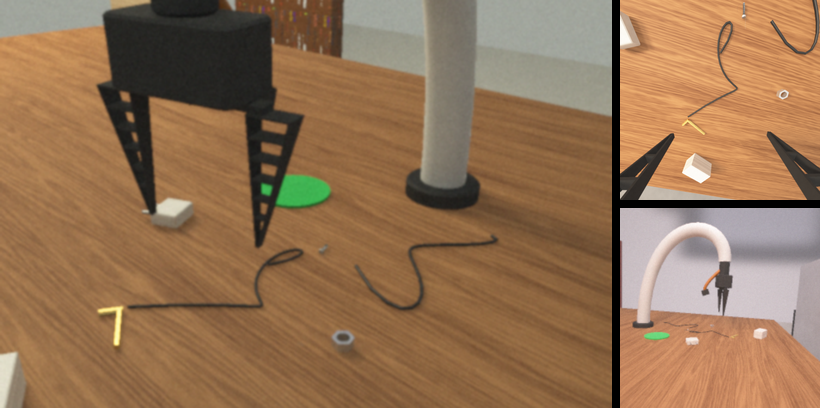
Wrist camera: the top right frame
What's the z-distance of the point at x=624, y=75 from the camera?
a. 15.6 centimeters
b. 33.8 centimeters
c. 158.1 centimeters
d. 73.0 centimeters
a

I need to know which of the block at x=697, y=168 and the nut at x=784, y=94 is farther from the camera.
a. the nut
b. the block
b

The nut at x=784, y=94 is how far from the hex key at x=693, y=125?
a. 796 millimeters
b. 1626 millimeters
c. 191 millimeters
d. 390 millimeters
c

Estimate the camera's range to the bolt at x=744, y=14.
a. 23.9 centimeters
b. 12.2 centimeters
b

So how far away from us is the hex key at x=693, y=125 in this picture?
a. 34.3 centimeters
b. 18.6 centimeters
b

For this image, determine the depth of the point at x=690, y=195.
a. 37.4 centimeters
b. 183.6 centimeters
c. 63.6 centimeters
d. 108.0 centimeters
a

